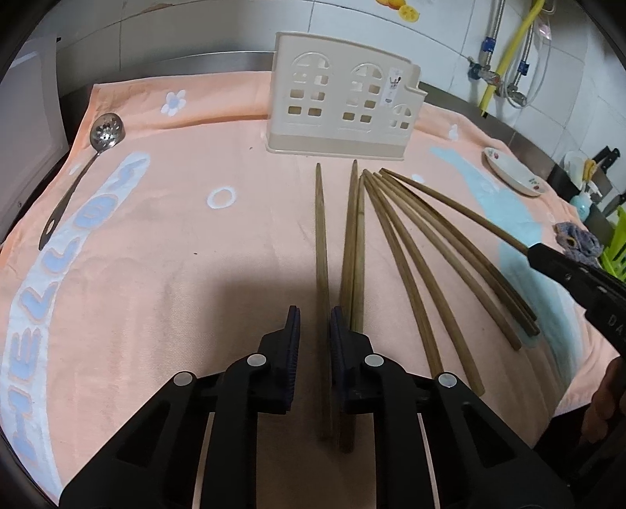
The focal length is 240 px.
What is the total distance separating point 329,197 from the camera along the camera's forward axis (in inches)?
8.40

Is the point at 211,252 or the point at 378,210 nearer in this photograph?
the point at 211,252

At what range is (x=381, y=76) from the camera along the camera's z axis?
20.5 centimetres

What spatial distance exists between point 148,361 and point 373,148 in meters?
0.311

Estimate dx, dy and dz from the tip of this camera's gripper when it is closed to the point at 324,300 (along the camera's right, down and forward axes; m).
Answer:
(0.006, -0.007, 0.011)

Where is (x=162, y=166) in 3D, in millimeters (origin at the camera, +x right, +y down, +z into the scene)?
(-169, -96, 215)

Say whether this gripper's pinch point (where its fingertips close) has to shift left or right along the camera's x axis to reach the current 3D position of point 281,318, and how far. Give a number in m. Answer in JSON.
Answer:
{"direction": "left", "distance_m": 0.019}

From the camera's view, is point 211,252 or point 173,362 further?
point 211,252

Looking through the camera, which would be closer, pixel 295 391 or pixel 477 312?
pixel 295 391

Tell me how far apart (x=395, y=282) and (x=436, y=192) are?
16.9 cm

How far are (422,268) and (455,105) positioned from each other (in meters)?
0.469

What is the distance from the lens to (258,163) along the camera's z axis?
236 millimetres

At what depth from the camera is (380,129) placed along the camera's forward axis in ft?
0.859

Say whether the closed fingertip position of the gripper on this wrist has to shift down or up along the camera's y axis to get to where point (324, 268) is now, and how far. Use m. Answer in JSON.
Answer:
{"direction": "up", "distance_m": 0.025}

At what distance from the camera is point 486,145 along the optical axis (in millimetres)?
447

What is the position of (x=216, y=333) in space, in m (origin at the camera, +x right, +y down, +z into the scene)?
(-0.053, 0.042, 0.116)

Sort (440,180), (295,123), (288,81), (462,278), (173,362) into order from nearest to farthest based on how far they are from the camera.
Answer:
(173,362)
(462,278)
(288,81)
(295,123)
(440,180)

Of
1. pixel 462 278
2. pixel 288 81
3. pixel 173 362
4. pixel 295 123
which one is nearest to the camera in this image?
pixel 173 362

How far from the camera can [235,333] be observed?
0.389ft

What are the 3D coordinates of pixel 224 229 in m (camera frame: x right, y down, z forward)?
(-0.066, -0.018, 0.166)

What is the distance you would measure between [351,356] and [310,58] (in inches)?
9.85

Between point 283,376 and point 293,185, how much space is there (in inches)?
7.10

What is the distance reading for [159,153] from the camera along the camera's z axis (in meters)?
0.233

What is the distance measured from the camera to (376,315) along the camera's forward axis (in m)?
0.140

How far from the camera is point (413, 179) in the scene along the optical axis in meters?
0.277

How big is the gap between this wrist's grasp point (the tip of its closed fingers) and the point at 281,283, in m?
0.030

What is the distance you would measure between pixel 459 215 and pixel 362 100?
6.70 inches
